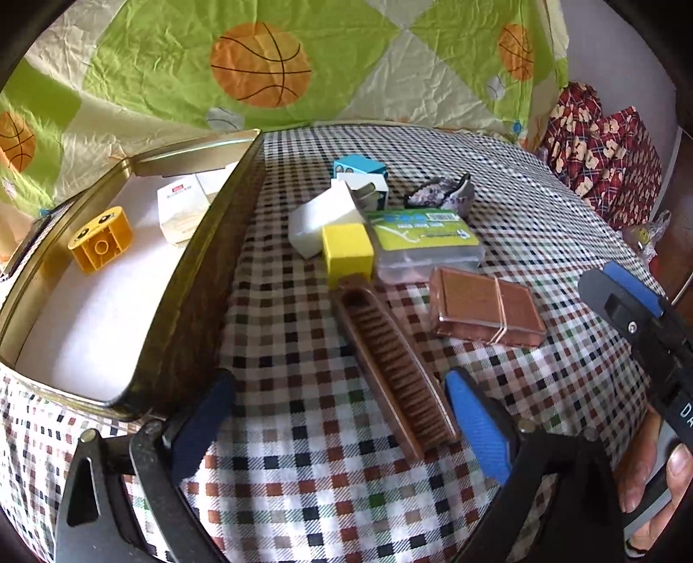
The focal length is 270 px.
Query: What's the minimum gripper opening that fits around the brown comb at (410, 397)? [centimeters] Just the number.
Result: 2.7
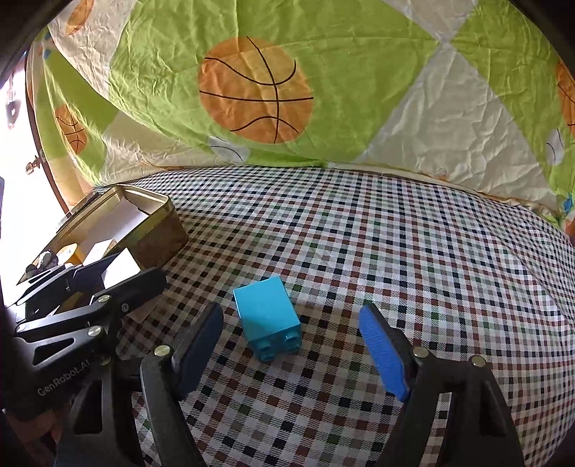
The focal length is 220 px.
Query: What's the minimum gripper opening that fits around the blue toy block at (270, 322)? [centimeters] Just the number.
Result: 3.0
